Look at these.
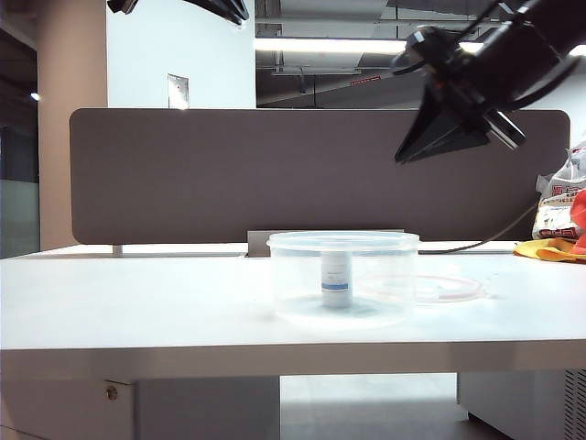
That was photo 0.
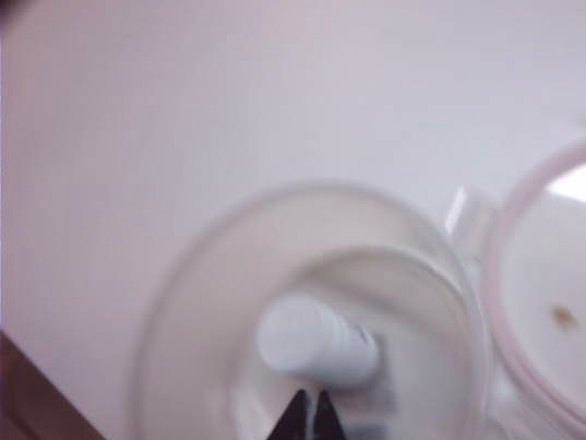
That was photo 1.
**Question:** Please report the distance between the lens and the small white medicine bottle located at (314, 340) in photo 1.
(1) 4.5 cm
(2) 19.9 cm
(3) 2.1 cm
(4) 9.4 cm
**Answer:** (2) 19.9 cm

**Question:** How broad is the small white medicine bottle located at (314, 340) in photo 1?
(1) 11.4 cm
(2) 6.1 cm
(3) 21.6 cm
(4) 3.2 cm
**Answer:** (4) 3.2 cm

